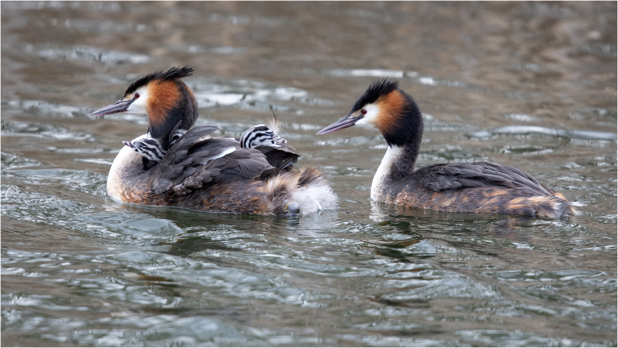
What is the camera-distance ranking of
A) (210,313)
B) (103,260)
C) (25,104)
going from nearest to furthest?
1. (210,313)
2. (103,260)
3. (25,104)

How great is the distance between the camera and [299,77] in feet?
78.8

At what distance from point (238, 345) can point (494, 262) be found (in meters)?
2.62

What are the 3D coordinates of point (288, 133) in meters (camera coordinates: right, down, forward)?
(-0.27, -0.52, 18.17)

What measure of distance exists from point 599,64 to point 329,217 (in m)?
16.4

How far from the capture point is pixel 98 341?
7.14m

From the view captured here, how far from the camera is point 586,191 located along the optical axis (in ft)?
43.3

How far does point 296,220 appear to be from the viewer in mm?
11227

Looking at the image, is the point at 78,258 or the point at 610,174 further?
the point at 610,174

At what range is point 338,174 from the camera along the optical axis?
14727mm

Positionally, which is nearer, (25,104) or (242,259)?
(242,259)

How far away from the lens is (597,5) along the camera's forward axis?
32.5 m

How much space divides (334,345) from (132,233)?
354cm

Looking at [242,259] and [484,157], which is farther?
[484,157]

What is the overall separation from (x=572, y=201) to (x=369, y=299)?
4893 mm

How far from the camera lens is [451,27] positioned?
3039 centimetres

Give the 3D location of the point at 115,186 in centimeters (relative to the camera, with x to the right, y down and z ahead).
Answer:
(-169, 11, 1233)

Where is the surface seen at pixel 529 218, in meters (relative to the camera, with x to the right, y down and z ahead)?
(1.75, 0.35, 11.27)

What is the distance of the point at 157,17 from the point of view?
3128cm

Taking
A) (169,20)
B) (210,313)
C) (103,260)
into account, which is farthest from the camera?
(169,20)

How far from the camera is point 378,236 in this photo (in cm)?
1036

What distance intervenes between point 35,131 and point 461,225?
26.3 feet

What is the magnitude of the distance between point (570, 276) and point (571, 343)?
5.34 ft
